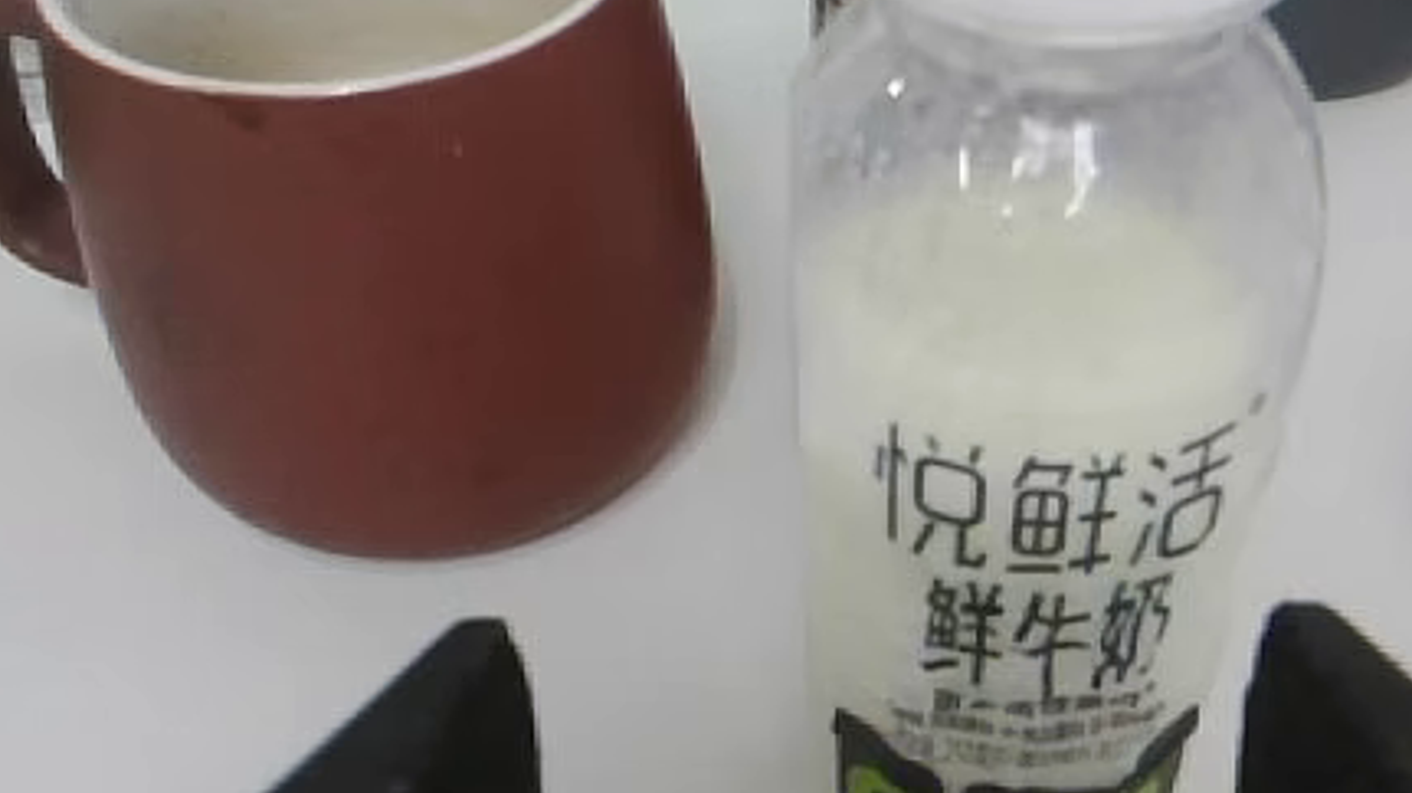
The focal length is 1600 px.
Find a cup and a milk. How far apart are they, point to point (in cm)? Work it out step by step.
Cup: at (378, 217), depth ≈ 19.7 cm
Milk: at (1033, 371), depth ≈ 13.8 cm
Gap across the image ≈ 7.9 cm
Depth gap = 19.7 − 13.8 = 5.9 cm
Distance = √(gap across the image² + depth gap²) = √(7.9² + 5.9²) = 9.9 cm
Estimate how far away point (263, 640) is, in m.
0.23
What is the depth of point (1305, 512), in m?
0.25
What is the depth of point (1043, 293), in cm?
13.6
